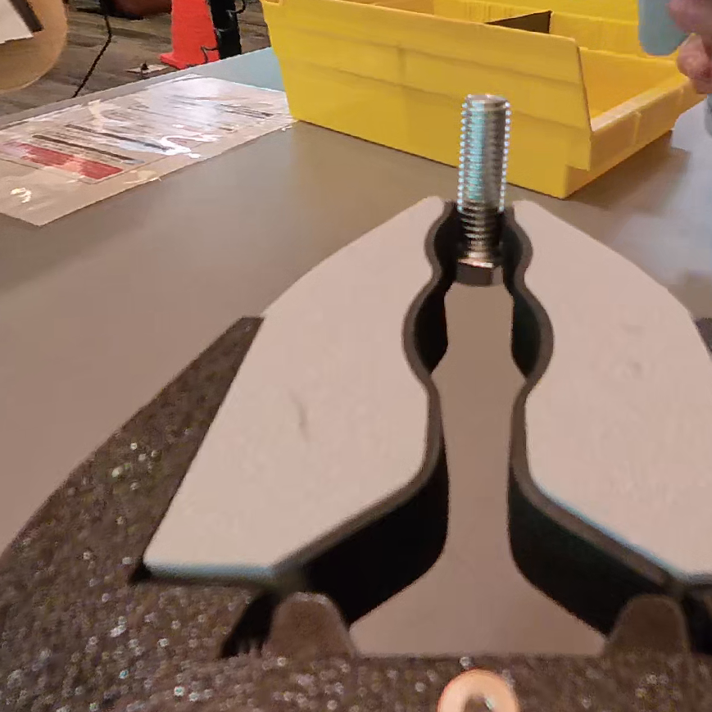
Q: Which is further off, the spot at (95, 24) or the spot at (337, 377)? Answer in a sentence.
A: Between the spot at (95, 24) and the spot at (337, 377), the greater distance from the camera belongs to the spot at (95, 24).
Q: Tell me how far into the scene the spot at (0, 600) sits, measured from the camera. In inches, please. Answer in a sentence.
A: The camera's distance to the spot at (0, 600) comes out to 2.8 inches.
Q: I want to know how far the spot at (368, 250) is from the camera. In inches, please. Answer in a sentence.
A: In camera coordinates, the spot at (368, 250) has a depth of 4.3 inches.
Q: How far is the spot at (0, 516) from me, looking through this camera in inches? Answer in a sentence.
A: In camera coordinates, the spot at (0, 516) has a depth of 9.6 inches.
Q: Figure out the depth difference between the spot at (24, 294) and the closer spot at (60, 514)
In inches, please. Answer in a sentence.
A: With the spot at (60, 514) set to zero depth, the spot at (24, 294) sits at 10.8 inches.
